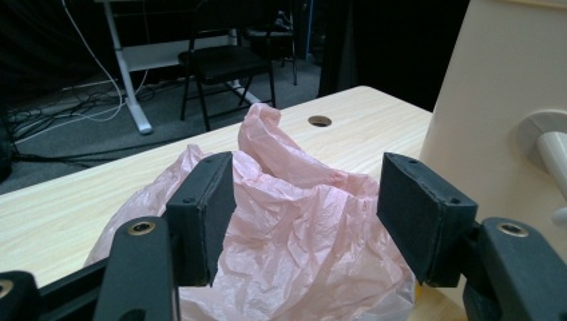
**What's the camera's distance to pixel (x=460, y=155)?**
The depth is 6.9 inches.

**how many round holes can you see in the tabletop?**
Just one

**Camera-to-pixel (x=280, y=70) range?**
It's 102.3 inches away.

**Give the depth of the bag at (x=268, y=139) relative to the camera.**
8.1 inches.

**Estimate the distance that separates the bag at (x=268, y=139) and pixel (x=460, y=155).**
It comes to 4.8 inches.

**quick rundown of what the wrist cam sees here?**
A crumpled light pink plastic bag sits on a pale wooden table between two dark gripper fingers. A beige object with a rounded handle-like part is on the right. Behind the table there are black chairs, a white metal desk leg and cables on a dark carpet.

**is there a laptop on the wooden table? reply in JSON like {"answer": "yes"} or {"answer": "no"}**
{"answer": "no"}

